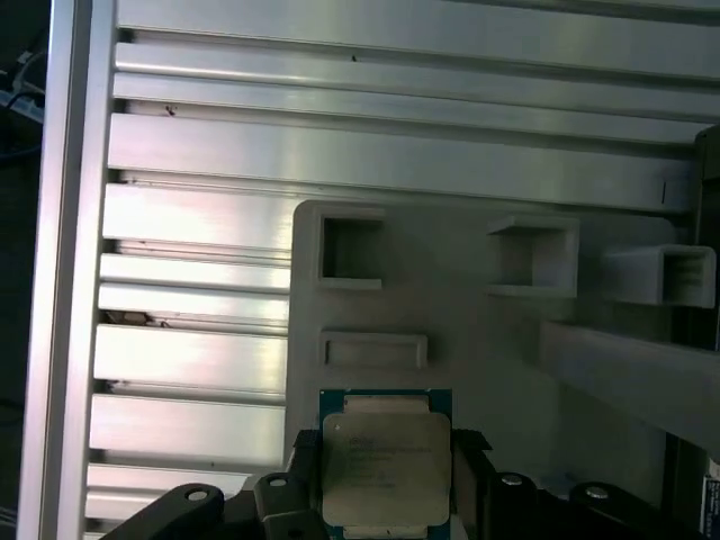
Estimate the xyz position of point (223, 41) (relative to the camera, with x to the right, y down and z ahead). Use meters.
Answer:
(-0.076, -0.133, 0.250)

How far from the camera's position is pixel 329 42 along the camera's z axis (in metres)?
0.25

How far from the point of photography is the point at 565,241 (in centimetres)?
21.3

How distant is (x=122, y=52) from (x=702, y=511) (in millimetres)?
409

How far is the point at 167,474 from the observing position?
9.85 inches

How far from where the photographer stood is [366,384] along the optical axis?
0.24m

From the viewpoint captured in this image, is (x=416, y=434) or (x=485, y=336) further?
(x=485, y=336)

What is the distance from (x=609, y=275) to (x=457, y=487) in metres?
0.16

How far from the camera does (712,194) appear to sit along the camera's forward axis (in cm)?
23.9

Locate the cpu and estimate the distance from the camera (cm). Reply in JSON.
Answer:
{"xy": [385, 470], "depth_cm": 14.7}

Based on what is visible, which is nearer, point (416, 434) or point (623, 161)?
point (416, 434)

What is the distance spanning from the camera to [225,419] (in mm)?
250

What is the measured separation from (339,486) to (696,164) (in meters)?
0.26

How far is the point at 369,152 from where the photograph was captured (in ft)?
0.82

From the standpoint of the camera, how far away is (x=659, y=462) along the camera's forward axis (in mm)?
251

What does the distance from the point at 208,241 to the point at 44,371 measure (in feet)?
0.38

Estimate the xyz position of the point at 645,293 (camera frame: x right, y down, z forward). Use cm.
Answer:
(14.2, 0.8, 21.8)
